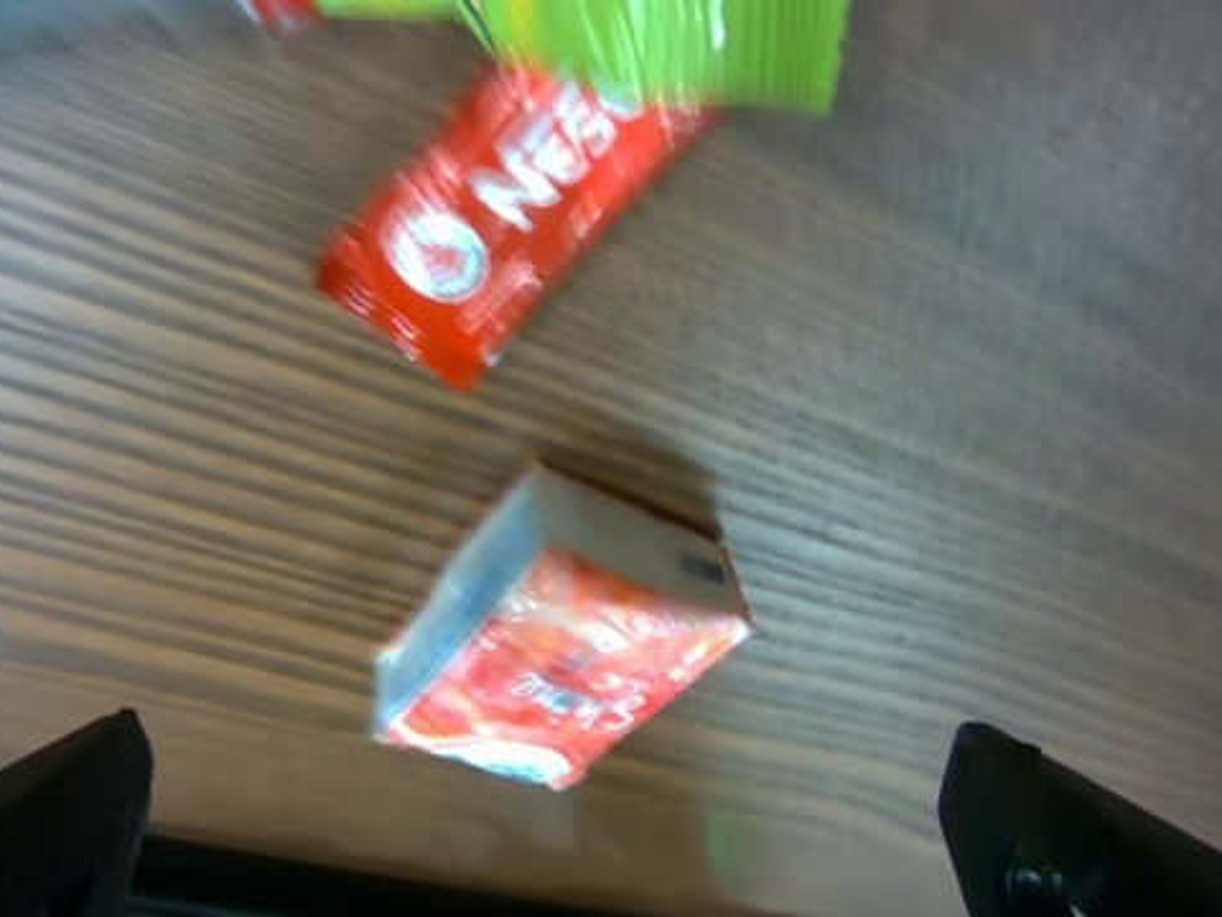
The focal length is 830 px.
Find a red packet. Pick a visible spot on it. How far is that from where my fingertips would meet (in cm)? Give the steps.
Where the fingertips would meet: at (543, 759), depth ≈ 9.5 cm
Red packet: at (543, 156), depth ≈ 11.8 cm
Ahead = object depth − fingertip depth = 11.8 − 9.5 = 2.3 cm
Right of the fingertips ≈ 0.0 cm
Down from the fingertips ≈ -7.8 cm
Distance = √(ahead² + right² + down²) = √(2.3² + 0.0² + (-7.8)²) = 8.1 cm
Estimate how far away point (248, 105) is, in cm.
12.4
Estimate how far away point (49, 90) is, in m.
0.123
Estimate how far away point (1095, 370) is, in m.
0.157
